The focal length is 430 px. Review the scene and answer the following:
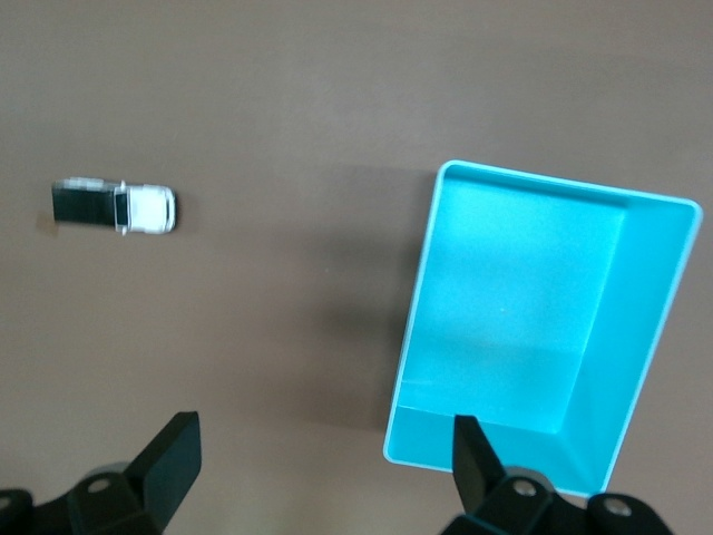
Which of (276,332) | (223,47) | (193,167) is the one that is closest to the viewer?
(223,47)

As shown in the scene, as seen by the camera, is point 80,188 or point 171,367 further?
point 171,367

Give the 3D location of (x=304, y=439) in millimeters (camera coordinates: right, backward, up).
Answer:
(-72, -569, -226)

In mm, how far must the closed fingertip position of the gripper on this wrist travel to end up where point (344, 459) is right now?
452

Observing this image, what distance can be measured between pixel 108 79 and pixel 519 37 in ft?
1.501

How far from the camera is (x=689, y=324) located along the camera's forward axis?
0.505 metres

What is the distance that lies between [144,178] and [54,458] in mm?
423

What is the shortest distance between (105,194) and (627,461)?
0.713 metres

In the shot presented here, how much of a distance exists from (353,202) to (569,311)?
28.7cm

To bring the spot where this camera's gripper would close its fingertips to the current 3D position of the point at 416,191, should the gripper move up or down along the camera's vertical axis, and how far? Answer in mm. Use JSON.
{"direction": "up", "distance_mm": 149}

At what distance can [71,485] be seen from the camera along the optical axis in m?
0.610

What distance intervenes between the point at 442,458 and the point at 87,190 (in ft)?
1.612

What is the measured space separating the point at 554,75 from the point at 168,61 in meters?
0.423

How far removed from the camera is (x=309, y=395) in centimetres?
55.5

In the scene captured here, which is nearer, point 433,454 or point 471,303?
point 433,454

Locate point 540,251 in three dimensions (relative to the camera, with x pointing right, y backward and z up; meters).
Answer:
(0.210, -0.497, 0.021)

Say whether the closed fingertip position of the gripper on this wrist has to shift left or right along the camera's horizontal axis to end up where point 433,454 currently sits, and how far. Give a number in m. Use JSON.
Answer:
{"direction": "right", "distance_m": 0.093}

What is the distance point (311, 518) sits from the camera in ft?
1.955

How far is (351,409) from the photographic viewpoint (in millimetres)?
555

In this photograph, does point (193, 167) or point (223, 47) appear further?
point (193, 167)

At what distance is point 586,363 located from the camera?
1.687 ft

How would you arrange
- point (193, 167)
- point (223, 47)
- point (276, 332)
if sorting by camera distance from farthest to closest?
point (276, 332) > point (193, 167) > point (223, 47)

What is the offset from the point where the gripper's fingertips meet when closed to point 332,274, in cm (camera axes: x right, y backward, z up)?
(-2.1, -35.5, 5.3)

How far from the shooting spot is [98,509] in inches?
3.85

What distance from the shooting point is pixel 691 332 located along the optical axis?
50.7 centimetres

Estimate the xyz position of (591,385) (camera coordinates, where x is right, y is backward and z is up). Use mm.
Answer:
(270, -499, -135)

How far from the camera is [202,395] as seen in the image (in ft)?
1.853
